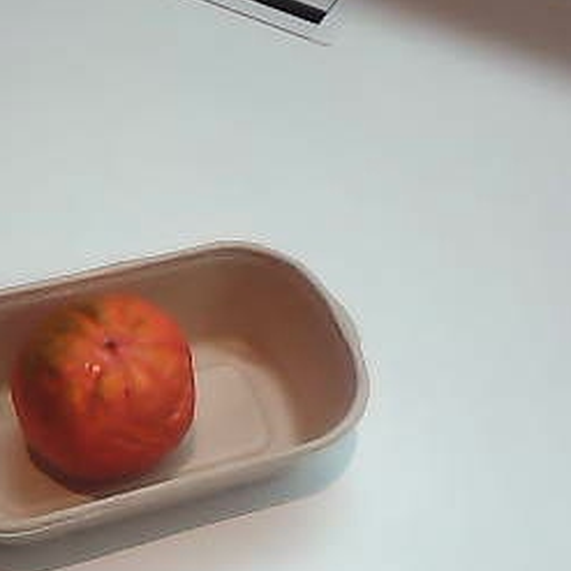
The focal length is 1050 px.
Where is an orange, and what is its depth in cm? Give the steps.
Location: (100, 387)
Edge pixels: (14, 416), (195, 367)
Span in pixels = sqrt((195 - 14)**2 + (416 - 367)**2) = 188 px
Real span ~ 7.4 cm
Depth = focal length * real span / span in pixels = 1050 * 7.4 / 188 = 41.3 cm
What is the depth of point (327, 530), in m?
0.439
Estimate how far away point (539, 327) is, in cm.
50.6
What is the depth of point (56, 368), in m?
0.395
